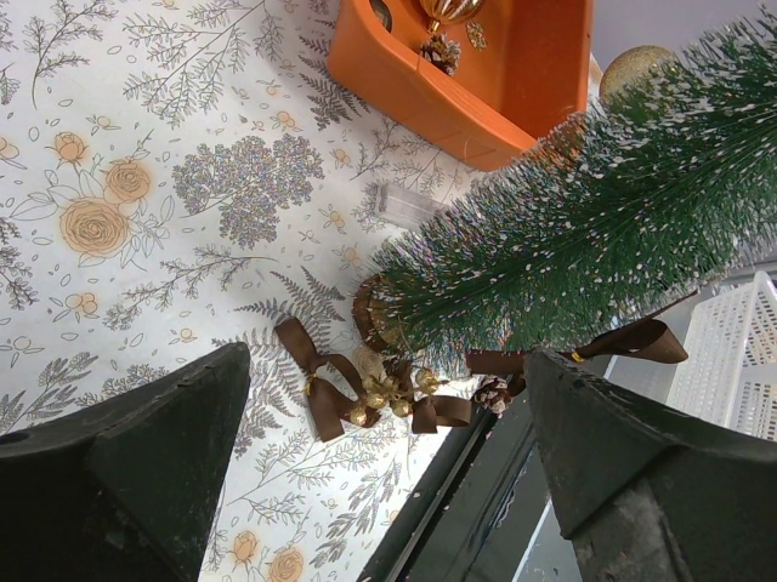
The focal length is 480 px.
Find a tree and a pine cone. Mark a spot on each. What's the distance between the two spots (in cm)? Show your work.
Tree: pixel (629, 209), depth ≈ 17.7 cm
Pine cone: pixel (441, 51), depth ≈ 47.2 cm
Difference across the image ≈ 21.6 cm
Depth difference = 47.2 − 17.7 = 29.5 cm
Distance = √(difference across the image² + depth difference²) = √(21.6² + 29.5²) = 36.6 cm
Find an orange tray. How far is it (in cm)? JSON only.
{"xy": [514, 90], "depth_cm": 56.4}
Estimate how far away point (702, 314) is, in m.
0.783
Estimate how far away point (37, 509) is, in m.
0.061
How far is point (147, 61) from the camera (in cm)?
35.0
